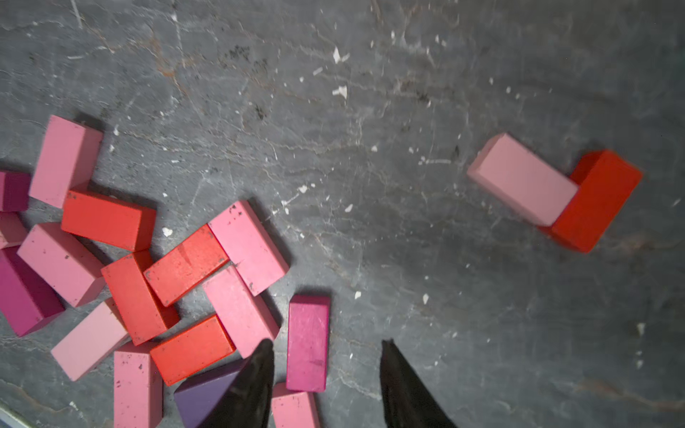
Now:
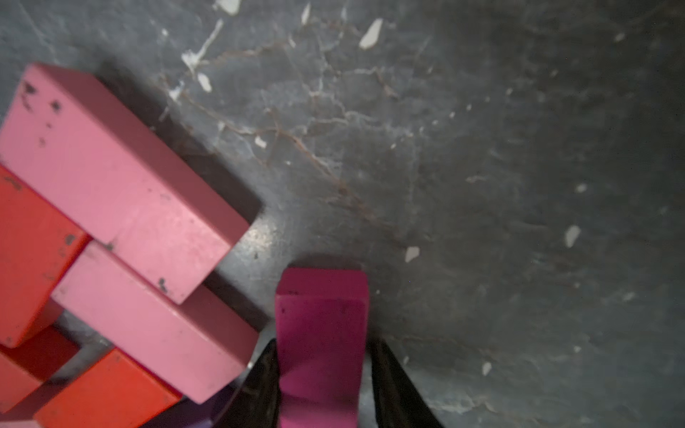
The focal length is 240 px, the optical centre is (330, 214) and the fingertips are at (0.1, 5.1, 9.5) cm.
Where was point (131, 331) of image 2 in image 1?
[227, 306]
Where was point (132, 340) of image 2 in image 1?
[225, 312]
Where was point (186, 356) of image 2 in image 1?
[247, 325]
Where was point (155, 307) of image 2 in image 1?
[242, 297]
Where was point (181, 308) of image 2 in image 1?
[253, 299]
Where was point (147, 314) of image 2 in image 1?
[238, 299]
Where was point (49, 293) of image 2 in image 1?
[200, 282]
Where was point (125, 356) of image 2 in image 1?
[218, 320]
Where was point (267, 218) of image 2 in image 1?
[297, 266]
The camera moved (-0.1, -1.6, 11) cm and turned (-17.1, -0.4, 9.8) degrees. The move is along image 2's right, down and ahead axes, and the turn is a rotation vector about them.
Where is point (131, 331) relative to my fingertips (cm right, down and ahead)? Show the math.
Match in image 1: (227, 306)
Lens distortion: small
Corrected for the turn = (227, 306) rotated by (17.1, 0.4, -9.8) degrees = (246, 245)
Parallax in x = 246 - 131 = 115 px
Pixels from centre = 246 - 330 = -84 px
Depth = (focal length · move right - pixels from centre · move ahead) / parallax = (240 · (-0.1) - (-84) · 11) / 115 = (-24 - (-924)) / 115 = 900 / 115 = 7.8 cm
Right of the camera ≈ -6.5 cm
Down from the camera ≈ 3.5 cm
From the fingertips = (right, down, depth) - fingertips = (-6.5, 3.5, 7.8) - (0.1, 5.1, 9.5) = (-6.6, -1.6, -1.7) cm
Between the fingers? no
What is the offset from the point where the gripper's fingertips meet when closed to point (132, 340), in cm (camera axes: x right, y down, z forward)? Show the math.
Match in image 1: (225, 312)
Lens distortion: small
Corrected for the turn = (225, 312) rotated by (17.1, 0.4, -9.8) degrees = (246, 250)
Parallax in x = 246 - 132 = 114 px
Pixels from centre = 246 - 330 = -84 px
Depth = (focal length · move right - pixels from centre · move ahead) / parallax = (240 · (-0.1) - (-84) · 11) / 114 = (-24 - (-924)) / 114 = 900 / 114 = 7.9 cm
Right of the camera ≈ -6.5 cm
Down from the camera ≈ 3.9 cm
From the fingertips = (right, down, depth) - fingertips = (-6.5, 3.9, 7.9) - (0.1, 5.1, 9.5) = (-6.6, -1.2, -1.6) cm
Between the fingers? no
